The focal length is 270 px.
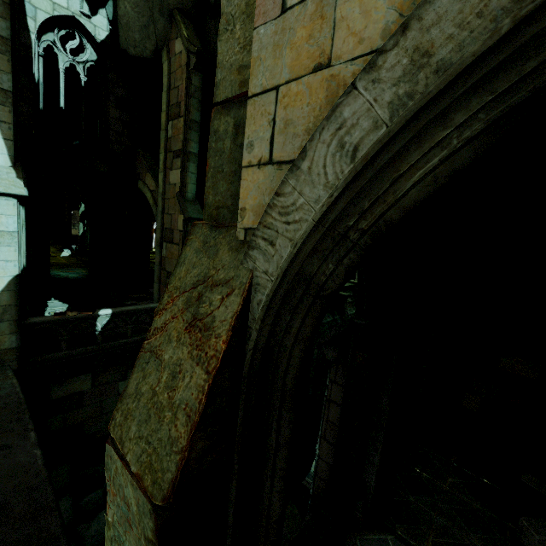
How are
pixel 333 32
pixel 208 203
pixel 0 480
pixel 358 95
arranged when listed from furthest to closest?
pixel 0 480, pixel 208 203, pixel 333 32, pixel 358 95

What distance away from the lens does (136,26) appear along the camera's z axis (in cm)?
1201

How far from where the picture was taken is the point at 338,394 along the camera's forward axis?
466 centimetres

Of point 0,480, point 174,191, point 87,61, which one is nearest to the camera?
point 0,480

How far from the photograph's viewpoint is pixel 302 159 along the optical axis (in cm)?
133

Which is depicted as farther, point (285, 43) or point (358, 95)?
point (285, 43)

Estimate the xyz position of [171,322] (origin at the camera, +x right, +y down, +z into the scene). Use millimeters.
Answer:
(-697, 341, 1865)

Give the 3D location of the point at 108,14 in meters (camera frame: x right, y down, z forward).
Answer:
(-7.68, -12.07, 12.77)

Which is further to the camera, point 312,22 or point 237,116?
point 237,116

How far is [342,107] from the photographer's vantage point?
1180 millimetres

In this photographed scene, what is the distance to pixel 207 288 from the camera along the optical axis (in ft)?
5.79

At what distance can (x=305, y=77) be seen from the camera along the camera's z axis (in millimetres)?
1369

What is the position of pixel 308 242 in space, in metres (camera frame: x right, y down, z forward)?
(0.17, -0.15, 1.33)

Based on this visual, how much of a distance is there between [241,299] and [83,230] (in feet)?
81.0

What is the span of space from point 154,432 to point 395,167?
1887 millimetres

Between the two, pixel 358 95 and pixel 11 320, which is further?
pixel 11 320

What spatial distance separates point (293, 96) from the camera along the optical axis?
1.42 metres

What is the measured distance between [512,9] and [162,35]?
15609 millimetres

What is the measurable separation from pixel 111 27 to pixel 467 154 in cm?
1846

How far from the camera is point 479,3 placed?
86 centimetres

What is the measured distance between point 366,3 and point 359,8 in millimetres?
30

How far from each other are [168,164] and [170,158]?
278 mm

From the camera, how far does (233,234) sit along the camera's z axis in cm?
180
